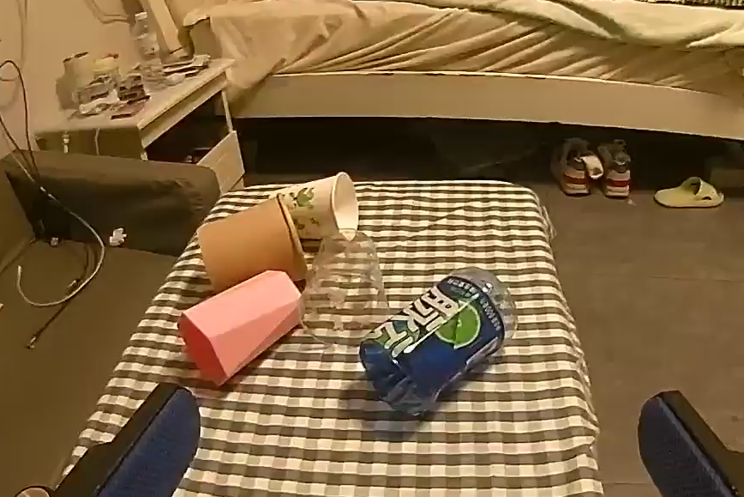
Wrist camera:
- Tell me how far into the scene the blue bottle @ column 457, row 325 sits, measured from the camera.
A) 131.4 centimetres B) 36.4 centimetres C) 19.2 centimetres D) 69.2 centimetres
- B
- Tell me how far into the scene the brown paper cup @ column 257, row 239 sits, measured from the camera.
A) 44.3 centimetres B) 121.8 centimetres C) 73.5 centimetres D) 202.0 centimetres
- A
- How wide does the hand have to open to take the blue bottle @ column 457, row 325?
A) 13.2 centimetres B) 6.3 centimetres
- B
